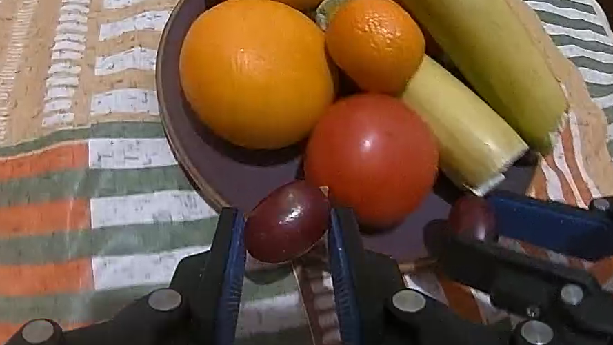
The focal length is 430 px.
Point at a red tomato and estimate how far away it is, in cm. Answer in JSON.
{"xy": [370, 151], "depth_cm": 13.8}
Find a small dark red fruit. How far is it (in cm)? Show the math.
Pixel: (289, 220)
Edge pixels: (265, 197), (308, 250)
Apparent size = sqrt((308 - 265)^2 + (250 - 197)^2) = 68 px
True size: about 1.9 cm
Depth = focal length * true size / apparent size = 430 * 1.9 / 68 = 12.0 cm
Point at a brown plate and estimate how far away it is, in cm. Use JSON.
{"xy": [228, 176], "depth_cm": 16.0}
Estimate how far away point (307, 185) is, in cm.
12.1
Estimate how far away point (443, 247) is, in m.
0.127
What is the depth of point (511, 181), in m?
0.173
